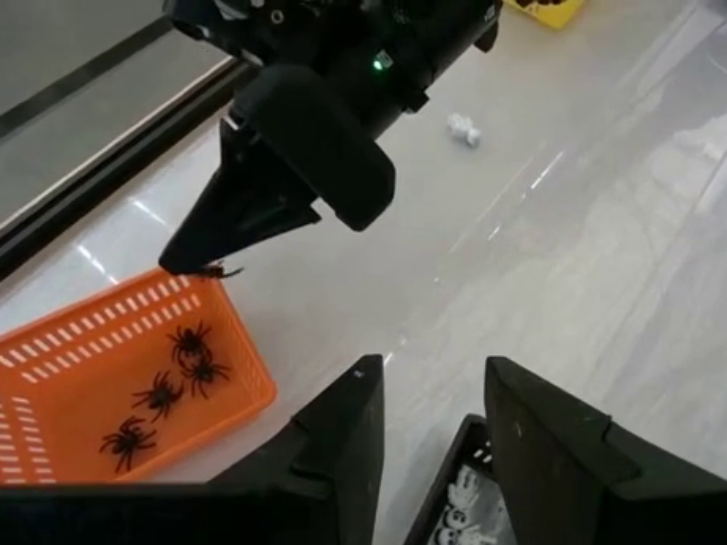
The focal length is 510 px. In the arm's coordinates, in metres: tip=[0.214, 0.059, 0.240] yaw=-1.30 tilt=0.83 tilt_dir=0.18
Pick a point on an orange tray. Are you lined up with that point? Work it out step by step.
Orange tray: pixel (49, 381)
Where the gripper would land if lowered vertically: (367, 494)
Gap right in the image ~ -0.209 m
Gap up in the image ~ 0.064 m
Image right, in the arm's axes = (cos(yaw), sin(yaw)) = (cos(-1.30), sin(-1.30)) = (0.267, -0.964)
Image up, in the arm's axes = (-sin(yaw), cos(yaw)) = (0.964, 0.267)
Move = gap right * image right + gap up * image up = -0.209 * (0.267, -0.964) + 0.064 * (0.964, 0.267) = (0.006, 0.219) m
Target = tip + move = (0.214, 0.059) + (0.006, 0.219) = (0.220, 0.278) m
Distance to move = sqrt(0.006**2 + 0.219**2) = 0.219 m
Lined up (within 0.02 m)? 0.219 >= 0.02, so no
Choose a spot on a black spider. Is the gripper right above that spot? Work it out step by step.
Black spider: pixel (127, 441)
Where the gripper would land if lowered vertically: (367, 494)
Gap right in the image ~ -0.155 m
Gap up in the image ~ 0.029 m
Image right, in the arm's axes = (cos(yaw), sin(yaw)) = (cos(-1.30), sin(-1.30)) = (0.267, -0.964)
Image up, in the arm's axes = (-sin(yaw), cos(yaw)) = (0.964, 0.267)
Move = gap right * image right + gap up * image up = -0.155 * (0.267, -0.964) + 0.029 * (0.964, 0.267) = (-0.013, 0.157) m
Target = tip + move = (0.214, 0.059) + (-0.013, 0.157) = (0.201, 0.216) m
Distance to move = sqrt((-0.013)**2 + 0.157**2) = 0.158 m
Lined up (within 0.02 m)? 0.158 >= 0.02, so no
